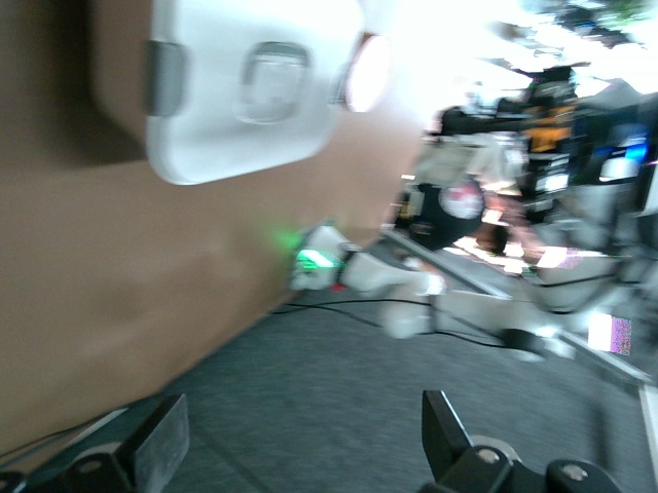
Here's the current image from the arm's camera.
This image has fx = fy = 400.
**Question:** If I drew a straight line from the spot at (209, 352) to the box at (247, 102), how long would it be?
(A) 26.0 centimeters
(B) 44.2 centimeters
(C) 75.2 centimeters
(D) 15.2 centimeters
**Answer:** (C) 75.2 centimeters

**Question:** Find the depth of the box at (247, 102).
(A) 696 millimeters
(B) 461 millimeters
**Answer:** (B) 461 millimeters

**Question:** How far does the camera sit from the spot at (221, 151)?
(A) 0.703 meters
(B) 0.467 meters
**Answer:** (B) 0.467 meters

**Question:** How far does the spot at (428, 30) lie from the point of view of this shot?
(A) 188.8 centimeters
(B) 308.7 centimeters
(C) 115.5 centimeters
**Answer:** (C) 115.5 centimeters

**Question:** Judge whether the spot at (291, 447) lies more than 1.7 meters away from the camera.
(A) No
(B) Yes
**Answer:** (A) No

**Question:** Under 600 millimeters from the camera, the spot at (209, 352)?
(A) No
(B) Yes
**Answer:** (A) No

